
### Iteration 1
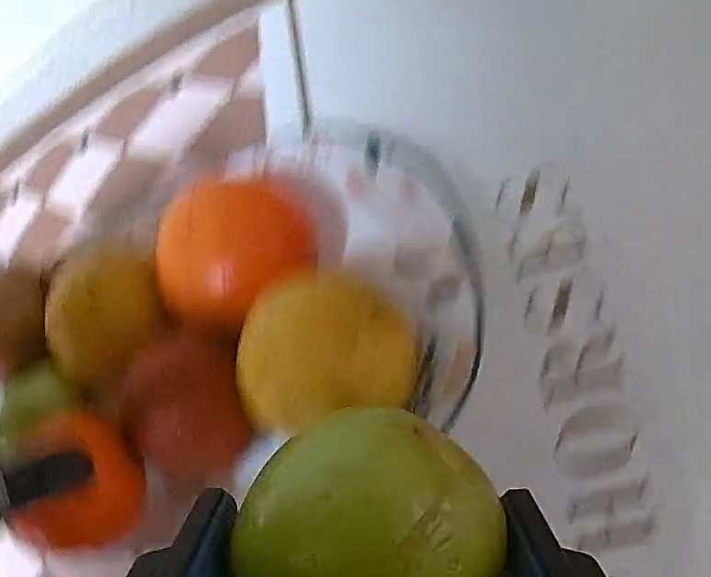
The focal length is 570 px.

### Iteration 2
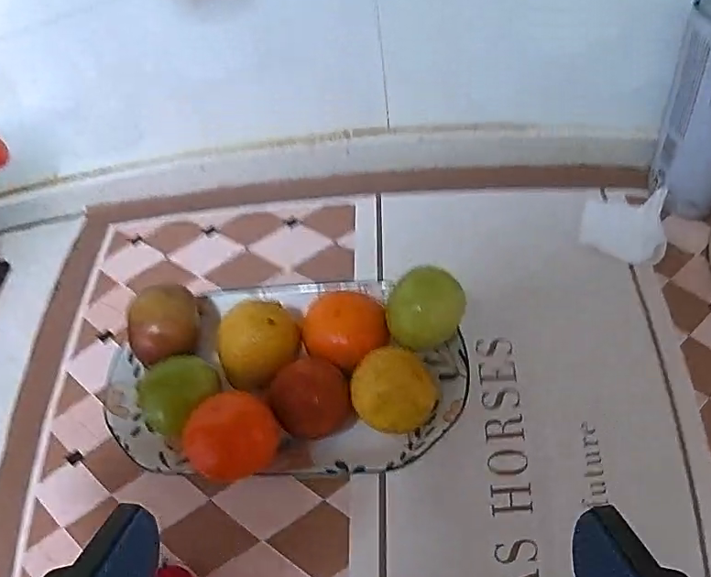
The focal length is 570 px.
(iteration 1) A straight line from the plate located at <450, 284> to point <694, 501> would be 110 millimeters long.
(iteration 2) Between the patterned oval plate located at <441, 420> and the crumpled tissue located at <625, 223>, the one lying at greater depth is the crumpled tissue.
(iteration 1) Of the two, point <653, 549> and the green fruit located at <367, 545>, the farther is point <653, 549>.
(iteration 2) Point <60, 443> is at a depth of 415 millimeters.
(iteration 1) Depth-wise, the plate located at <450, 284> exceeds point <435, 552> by 103 millimeters.
